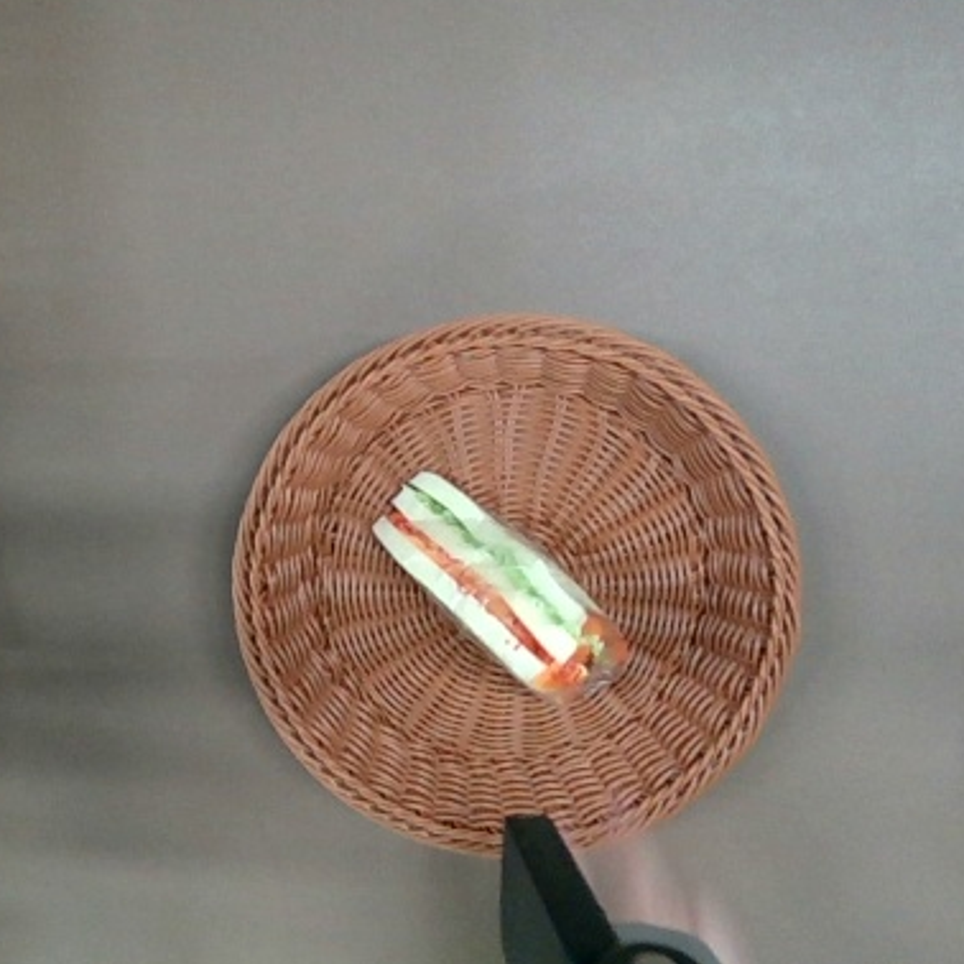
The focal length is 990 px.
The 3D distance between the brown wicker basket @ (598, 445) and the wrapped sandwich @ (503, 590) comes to 11.6 centimetres.
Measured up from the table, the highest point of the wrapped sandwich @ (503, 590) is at 13.2 centimetres.
